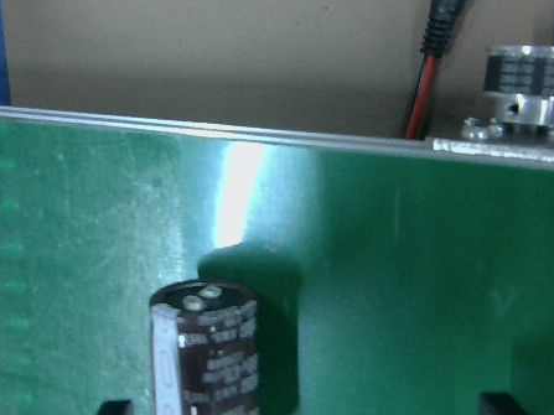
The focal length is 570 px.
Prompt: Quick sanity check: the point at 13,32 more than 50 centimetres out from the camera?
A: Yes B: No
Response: B

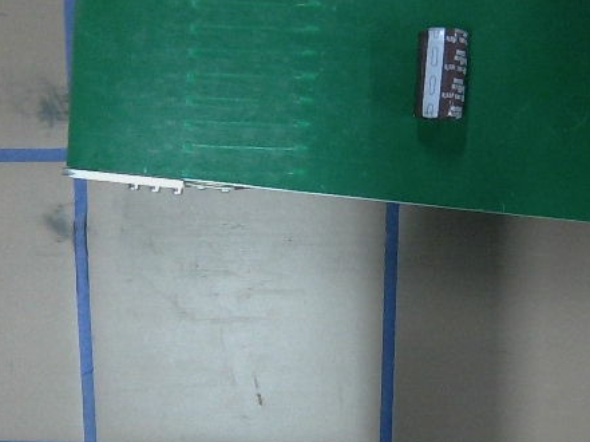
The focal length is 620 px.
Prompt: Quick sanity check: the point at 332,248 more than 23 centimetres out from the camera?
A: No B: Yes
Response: B

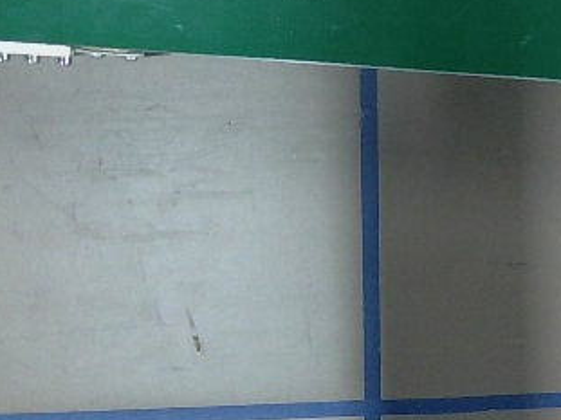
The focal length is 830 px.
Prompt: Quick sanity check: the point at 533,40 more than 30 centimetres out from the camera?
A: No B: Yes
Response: B

